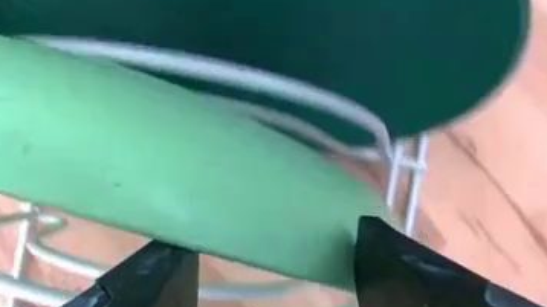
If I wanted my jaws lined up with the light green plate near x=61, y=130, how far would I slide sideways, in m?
Close to 0.039 m left.
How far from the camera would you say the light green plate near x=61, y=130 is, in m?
0.083 m or so.
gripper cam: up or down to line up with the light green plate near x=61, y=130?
That's a move up.
